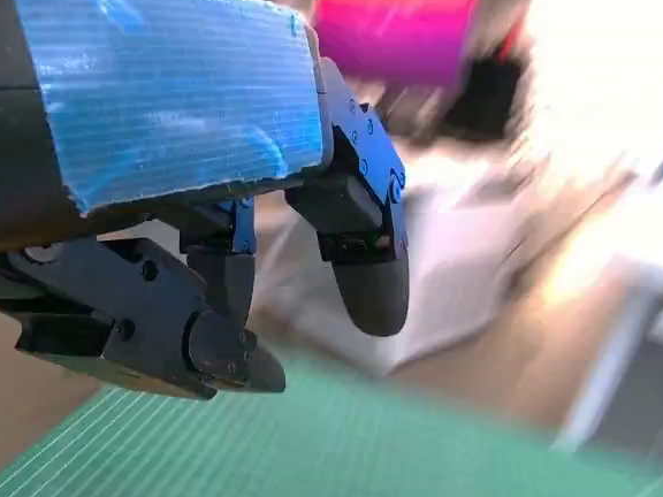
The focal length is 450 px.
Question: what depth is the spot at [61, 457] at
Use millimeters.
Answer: I'd say 263 millimeters.

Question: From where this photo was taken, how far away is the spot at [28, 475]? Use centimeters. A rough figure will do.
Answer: Around 25 centimeters.

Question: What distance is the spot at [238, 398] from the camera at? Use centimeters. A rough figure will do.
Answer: 34 centimeters, roughly.

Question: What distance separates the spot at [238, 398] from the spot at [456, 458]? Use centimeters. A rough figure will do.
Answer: I'd say 16 centimeters.

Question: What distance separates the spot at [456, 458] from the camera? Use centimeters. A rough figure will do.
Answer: I'd estimate 31 centimeters.

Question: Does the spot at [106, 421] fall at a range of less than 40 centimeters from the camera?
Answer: Yes.

